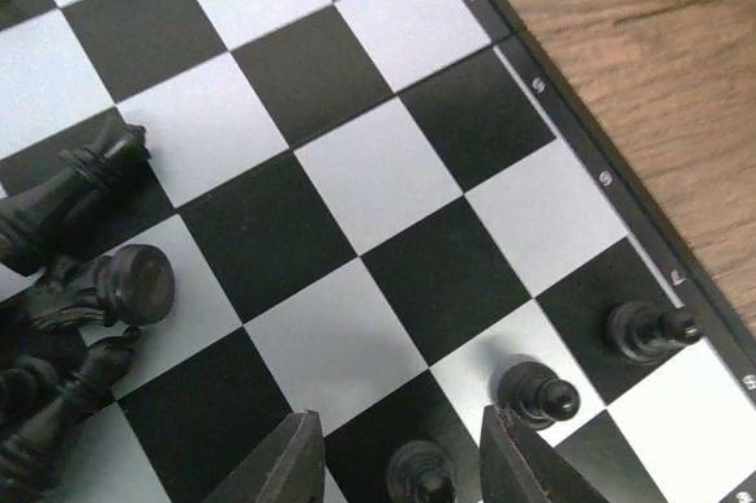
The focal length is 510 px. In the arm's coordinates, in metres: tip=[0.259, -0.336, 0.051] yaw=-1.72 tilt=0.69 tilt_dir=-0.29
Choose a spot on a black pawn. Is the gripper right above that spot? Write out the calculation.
Black pawn: pixel (421, 480)
Where the gripper would land: (392, 431)
Gap right in the picture ≈ 0.004 m
Gap up in the picture ≈ -0.008 m
Picture right, in the arm's axes = (cos(yaw), sin(yaw)) = (cos(-1.72), sin(-1.72)) = (-0.149, -0.989)
Picture up, in the arm's axes = (-sin(yaw), cos(yaw)) = (0.989, -0.149)
Move = gap right · picture right + gap up · picture up = 0.004 · (-0.149, -0.989) + (-0.008) · (0.989, -0.149) = (-0.009, -0.003) m
New position = tip + move = (0.259, -0.336) + (-0.009, -0.003) = (0.250, -0.339) m
Distance to move = √((-0.009)² + (-0.003)²) = 0.009 m
Lined up (within 0.02 m)? 0.009 < 0.02, so yes
